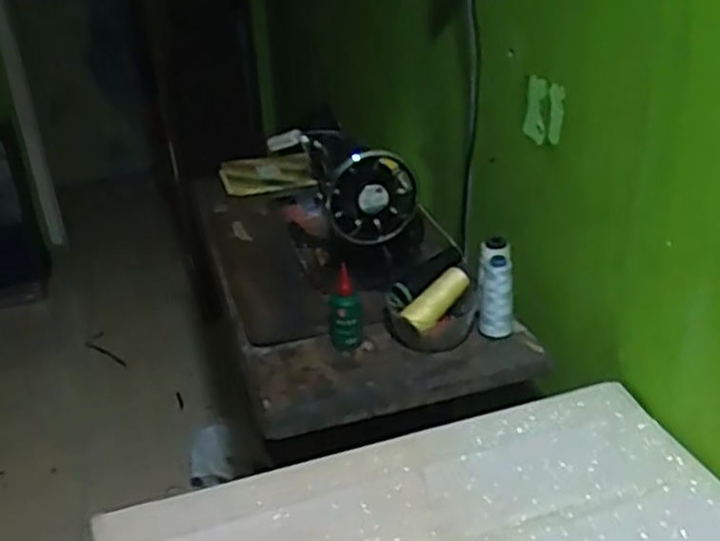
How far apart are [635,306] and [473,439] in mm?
239

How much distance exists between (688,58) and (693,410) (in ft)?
1.195

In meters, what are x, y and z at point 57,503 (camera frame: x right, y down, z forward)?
(-0.734, 0.565, 1.798)

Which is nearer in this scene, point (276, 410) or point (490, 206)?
point (276, 410)

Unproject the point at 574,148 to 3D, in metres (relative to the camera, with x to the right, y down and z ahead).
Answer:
(0.264, -0.150, 0.910)

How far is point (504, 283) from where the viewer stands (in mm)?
965

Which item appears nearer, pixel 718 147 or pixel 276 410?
pixel 718 147

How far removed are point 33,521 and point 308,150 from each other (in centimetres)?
116.9

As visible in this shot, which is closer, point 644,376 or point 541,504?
point 541,504

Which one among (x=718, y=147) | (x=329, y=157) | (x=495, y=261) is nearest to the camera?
(x=718, y=147)

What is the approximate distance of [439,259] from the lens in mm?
1011

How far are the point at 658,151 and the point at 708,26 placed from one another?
0.473ft

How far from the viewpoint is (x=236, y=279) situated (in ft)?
3.945

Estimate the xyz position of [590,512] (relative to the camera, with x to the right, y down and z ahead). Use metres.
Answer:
(0.222, 0.234, 0.715)

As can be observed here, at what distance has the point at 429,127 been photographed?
1.278m

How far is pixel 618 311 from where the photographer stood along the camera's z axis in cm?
87.4

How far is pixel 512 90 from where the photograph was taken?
3.287 ft

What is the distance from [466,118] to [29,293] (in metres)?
2.040

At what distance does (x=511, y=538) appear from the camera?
0.701m

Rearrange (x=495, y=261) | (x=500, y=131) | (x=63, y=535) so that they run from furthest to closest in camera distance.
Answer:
(x=63, y=535) > (x=500, y=131) > (x=495, y=261)

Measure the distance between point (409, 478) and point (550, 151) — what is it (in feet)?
1.480

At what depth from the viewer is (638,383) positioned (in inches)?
34.33

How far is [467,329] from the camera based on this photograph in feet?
3.242
